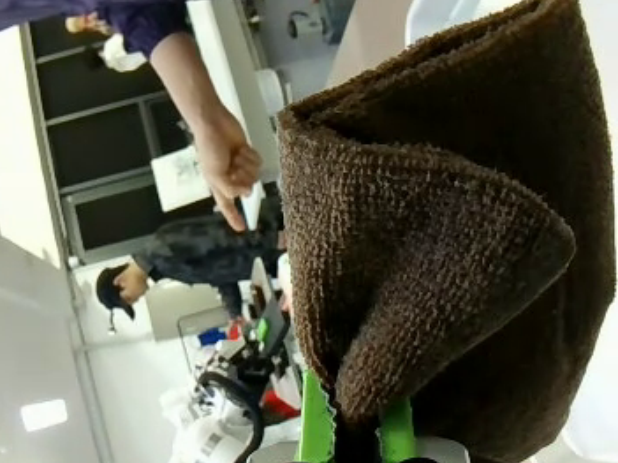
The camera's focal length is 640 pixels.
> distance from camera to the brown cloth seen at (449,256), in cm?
10.8 cm
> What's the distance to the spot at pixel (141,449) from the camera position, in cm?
544.0 cm
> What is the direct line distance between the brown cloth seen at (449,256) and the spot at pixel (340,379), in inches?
1.3 in
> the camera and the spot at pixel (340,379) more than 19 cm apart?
no
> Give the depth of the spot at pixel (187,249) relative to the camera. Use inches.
97.2 in
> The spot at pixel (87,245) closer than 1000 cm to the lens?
yes
